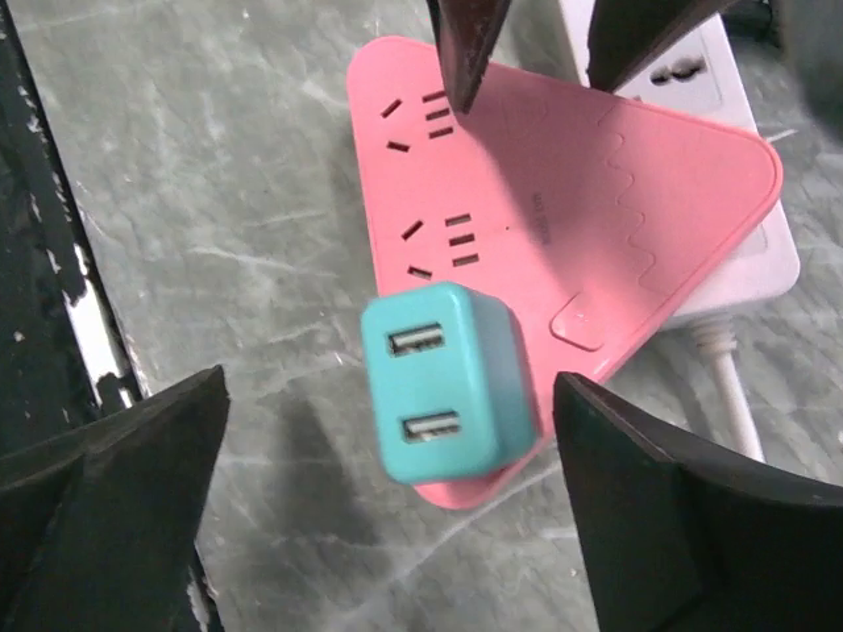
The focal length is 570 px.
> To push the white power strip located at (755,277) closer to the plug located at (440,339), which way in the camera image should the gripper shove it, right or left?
Left
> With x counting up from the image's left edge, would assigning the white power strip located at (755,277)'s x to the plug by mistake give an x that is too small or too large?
Too large
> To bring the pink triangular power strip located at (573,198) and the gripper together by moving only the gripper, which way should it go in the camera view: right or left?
Right
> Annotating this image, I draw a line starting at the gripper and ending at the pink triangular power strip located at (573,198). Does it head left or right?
Right
